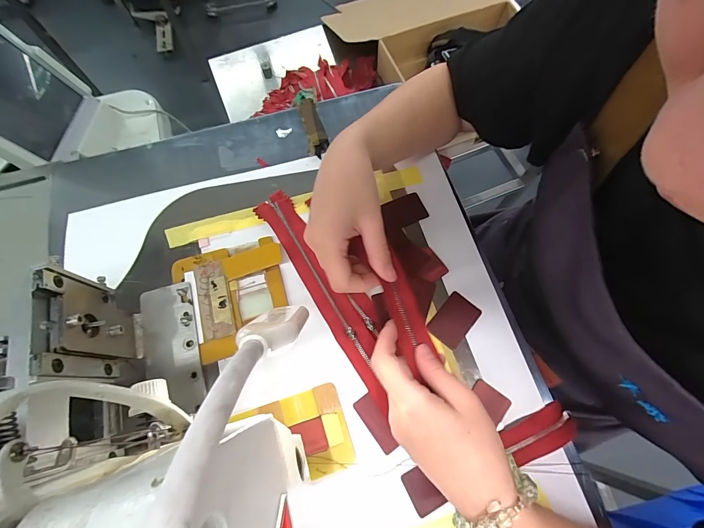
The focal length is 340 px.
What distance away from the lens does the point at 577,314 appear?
0.28m

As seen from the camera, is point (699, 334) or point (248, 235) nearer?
point (699, 334)

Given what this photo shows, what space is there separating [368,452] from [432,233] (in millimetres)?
227

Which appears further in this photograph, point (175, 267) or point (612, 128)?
point (175, 267)

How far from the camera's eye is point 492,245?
484 mm

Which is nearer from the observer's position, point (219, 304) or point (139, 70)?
point (219, 304)

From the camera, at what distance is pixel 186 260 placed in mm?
361

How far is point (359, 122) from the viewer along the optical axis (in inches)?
11.93

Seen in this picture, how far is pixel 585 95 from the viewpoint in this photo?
22.1 cm

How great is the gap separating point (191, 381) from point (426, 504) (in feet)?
0.77

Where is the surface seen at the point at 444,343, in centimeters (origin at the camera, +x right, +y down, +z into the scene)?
(9.2, 7.8, 33.6)

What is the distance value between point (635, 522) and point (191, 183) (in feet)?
2.69

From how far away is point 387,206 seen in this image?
0.39 metres

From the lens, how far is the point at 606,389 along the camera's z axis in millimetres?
293

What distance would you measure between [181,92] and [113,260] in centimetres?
145.7

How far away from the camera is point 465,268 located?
36.0 cm

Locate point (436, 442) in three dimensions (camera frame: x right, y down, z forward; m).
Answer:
(0.056, 0.119, 0.227)

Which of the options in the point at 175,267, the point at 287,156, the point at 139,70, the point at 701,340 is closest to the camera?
the point at 701,340

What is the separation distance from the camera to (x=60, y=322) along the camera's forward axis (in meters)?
0.25

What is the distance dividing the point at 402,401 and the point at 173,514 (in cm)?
18.7

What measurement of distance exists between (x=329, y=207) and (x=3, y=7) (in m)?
1.61

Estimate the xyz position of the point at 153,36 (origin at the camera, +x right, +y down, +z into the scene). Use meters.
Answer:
(-1.005, -1.151, 1.719)

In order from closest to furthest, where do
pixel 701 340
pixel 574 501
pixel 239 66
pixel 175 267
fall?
1. pixel 701 340
2. pixel 574 501
3. pixel 175 267
4. pixel 239 66
